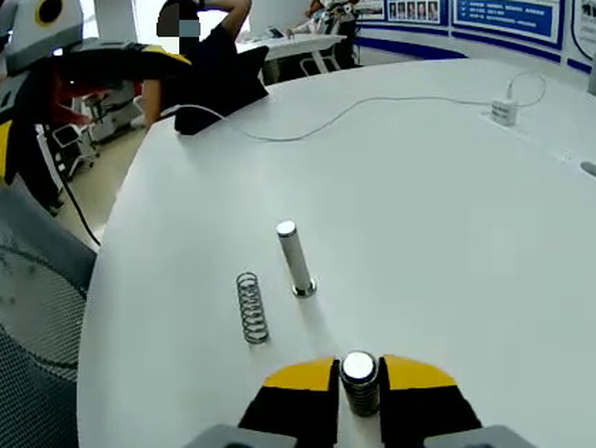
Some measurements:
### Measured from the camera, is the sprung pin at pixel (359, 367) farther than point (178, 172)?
No.

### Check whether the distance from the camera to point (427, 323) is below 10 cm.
No.

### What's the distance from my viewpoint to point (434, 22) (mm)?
2264 mm.

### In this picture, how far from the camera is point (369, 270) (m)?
0.209 m.

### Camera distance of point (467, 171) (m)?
0.282 m.

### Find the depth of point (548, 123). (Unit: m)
0.358 m.

